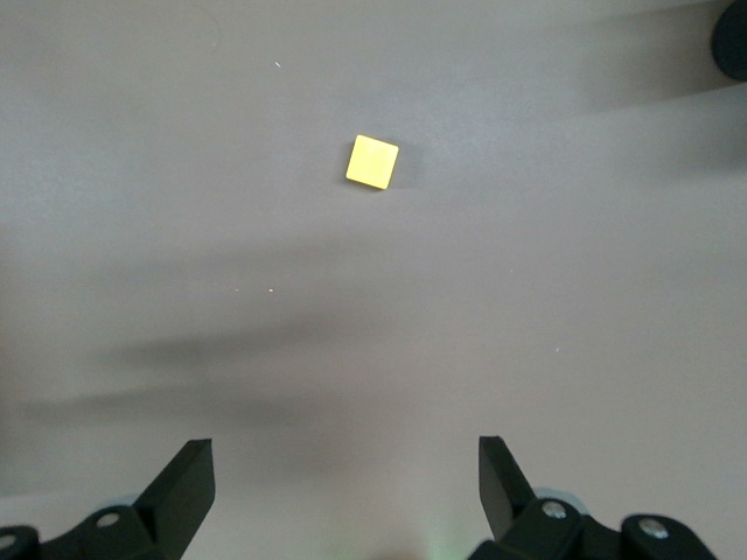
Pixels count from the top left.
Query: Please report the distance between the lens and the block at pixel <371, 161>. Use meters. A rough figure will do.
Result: Approximately 0.51 m.
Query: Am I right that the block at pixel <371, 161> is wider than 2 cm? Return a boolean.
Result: true
